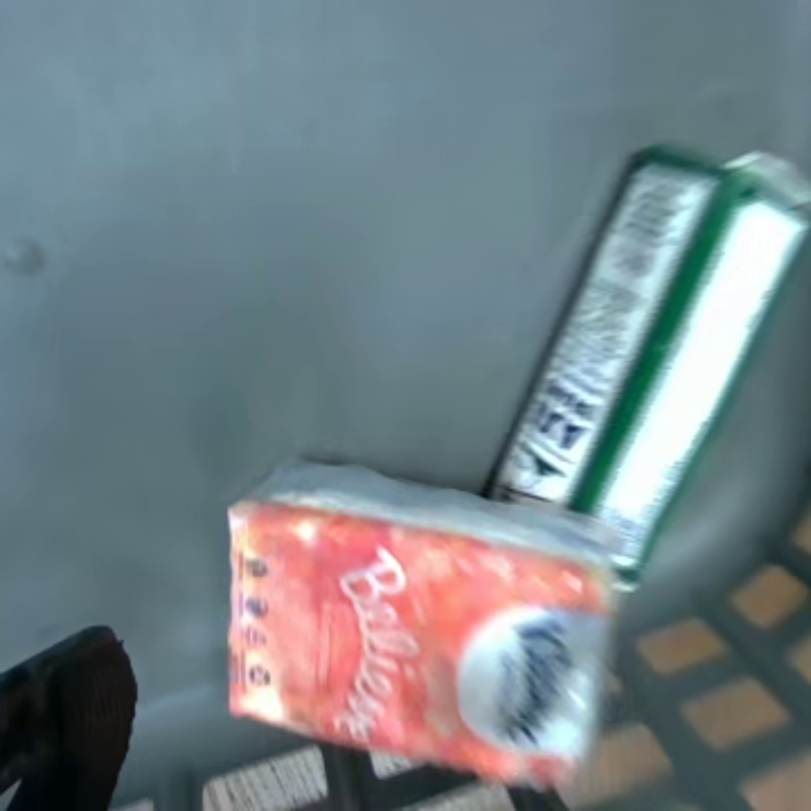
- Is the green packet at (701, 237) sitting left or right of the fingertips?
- From what I can see, right.
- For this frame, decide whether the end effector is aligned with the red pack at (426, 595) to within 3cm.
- Yes
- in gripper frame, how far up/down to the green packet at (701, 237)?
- You'd move 3.8cm up.
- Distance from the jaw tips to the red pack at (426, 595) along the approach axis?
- 2.9cm ahead.
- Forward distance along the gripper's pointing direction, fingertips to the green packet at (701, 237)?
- 7.6cm.
